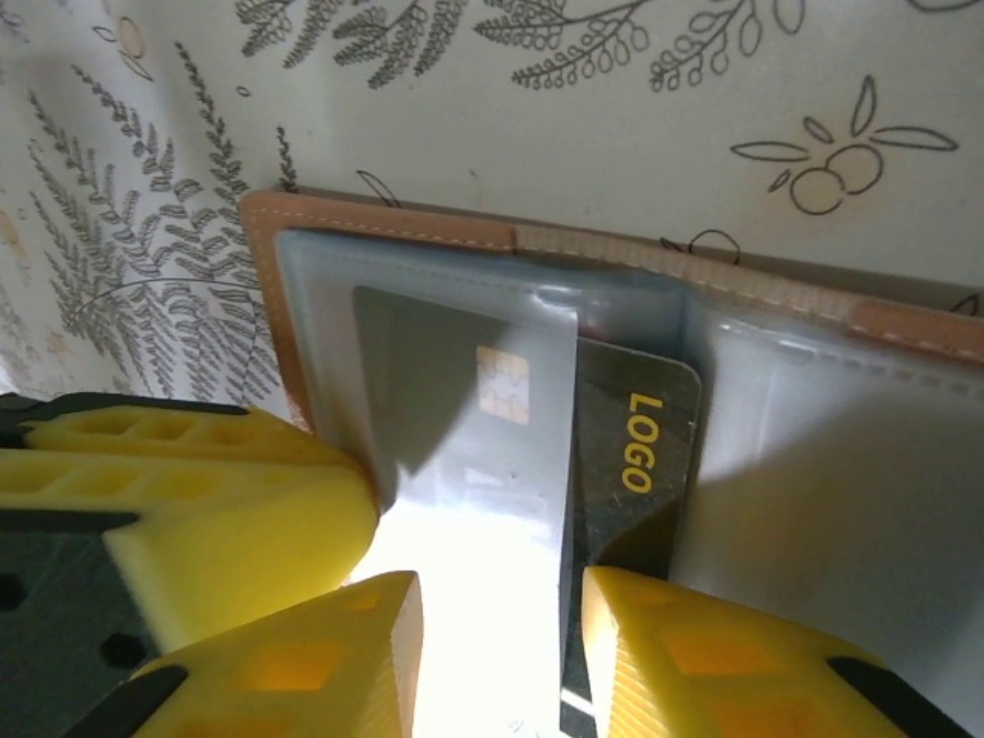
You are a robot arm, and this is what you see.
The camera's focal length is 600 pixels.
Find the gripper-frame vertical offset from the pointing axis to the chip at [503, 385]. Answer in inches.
up: 1.2 in
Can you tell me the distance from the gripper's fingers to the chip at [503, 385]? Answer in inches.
approx 1.3 in
